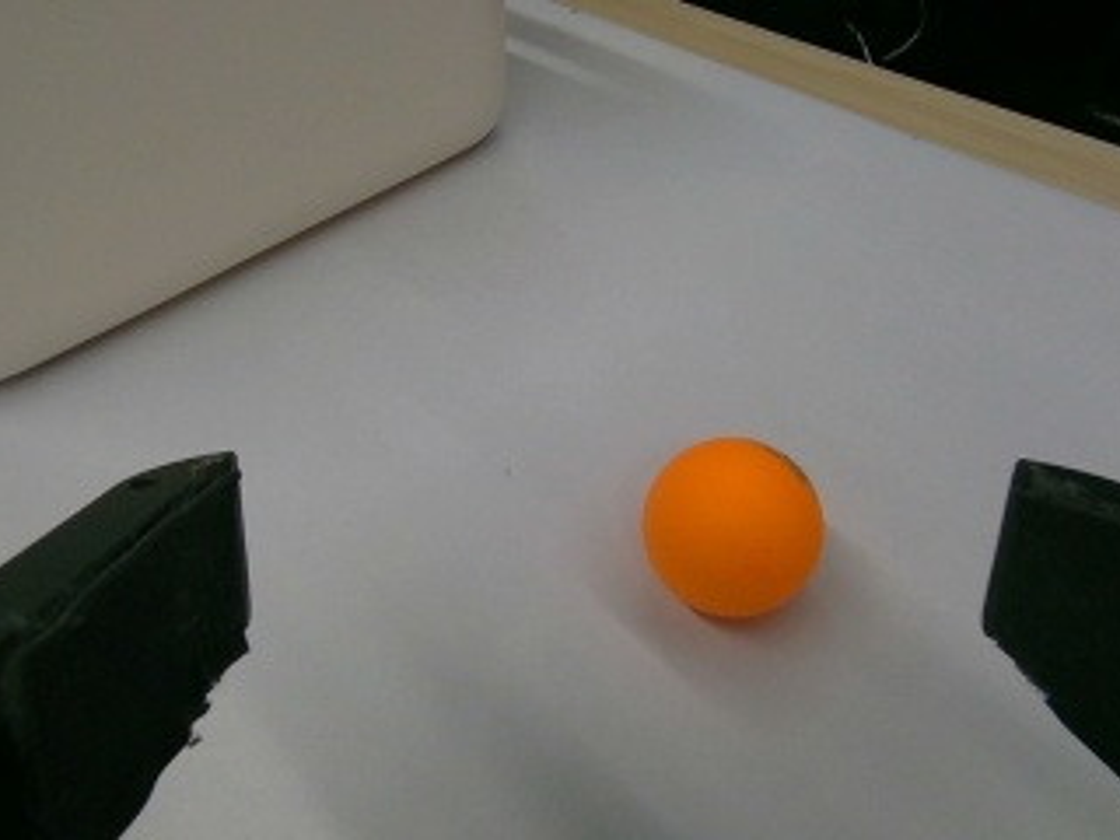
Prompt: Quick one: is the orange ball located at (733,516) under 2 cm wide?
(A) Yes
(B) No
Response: B

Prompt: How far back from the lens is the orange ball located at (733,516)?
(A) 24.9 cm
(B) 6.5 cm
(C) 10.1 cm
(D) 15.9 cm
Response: D

